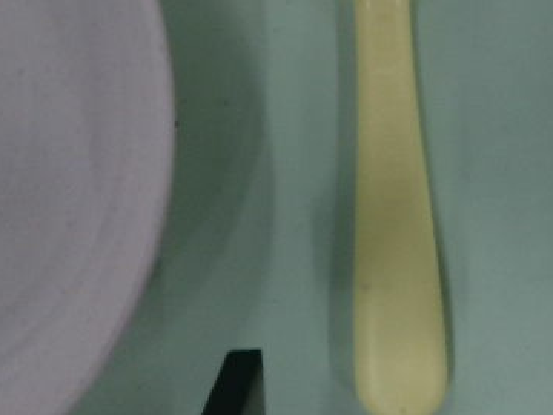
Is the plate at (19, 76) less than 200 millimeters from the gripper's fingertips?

Yep

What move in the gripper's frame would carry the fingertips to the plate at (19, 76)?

Left by 91 millimeters; up by 68 millimeters; forward by 11 millimeters

